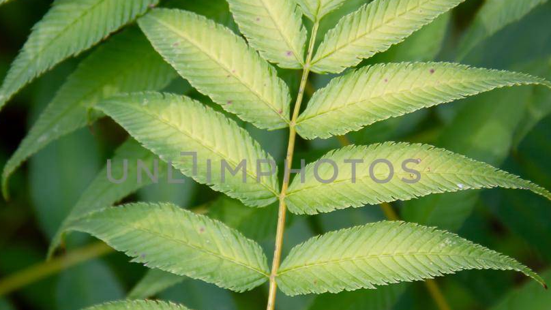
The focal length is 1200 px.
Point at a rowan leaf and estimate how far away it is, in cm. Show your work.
Location: (384, 258)
Edges: (280, 267), (537, 276)
Span in the image = sqrt((537 - 280)**2 + (276 - 267)**2) = 257 px
Real span ~ 7.7 cm
Depth = focal length * real span / span in the image = 1200 * 7.7 / 257 = 36.0 cm
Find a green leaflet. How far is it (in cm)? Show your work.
Location: (391, 176)
Edges: (291, 183), (548, 192)
Span in the image = sqrt((548 - 291)**2 + (192 - 183)**2) = 257 px
Real span ~ 7.8 cm
Depth = focal length * real span / span in the image = 1200 * 7.8 / 257 = 36.4 cm
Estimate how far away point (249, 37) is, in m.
0.384
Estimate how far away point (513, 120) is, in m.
0.426
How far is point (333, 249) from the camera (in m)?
0.367
